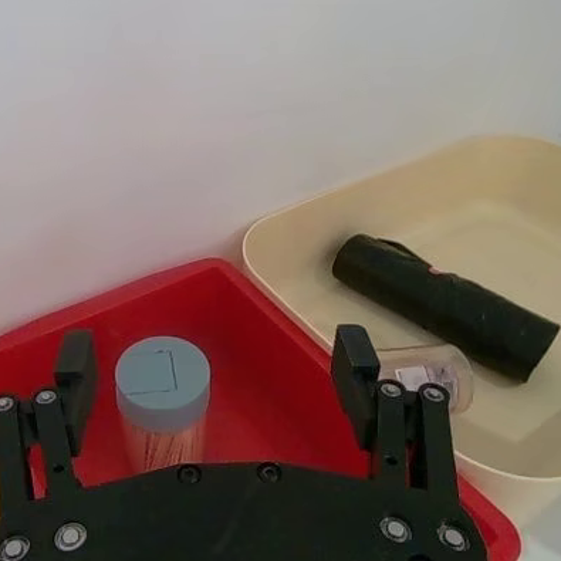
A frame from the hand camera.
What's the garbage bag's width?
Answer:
4.9cm
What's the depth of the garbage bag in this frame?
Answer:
41.4cm
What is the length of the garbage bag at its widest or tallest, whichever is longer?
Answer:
17.0cm
